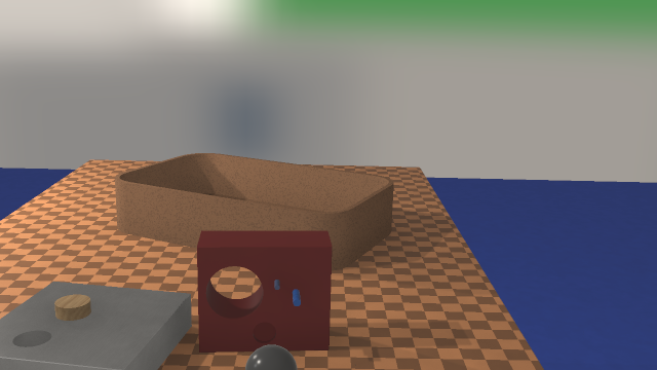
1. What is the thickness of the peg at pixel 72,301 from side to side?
About 27 millimeters
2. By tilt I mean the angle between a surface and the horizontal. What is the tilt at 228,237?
About 0 degrees
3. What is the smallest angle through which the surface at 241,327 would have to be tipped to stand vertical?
About 0 degrees
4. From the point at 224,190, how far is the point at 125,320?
About 469 millimeters
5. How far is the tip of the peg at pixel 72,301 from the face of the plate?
About 11 millimeters
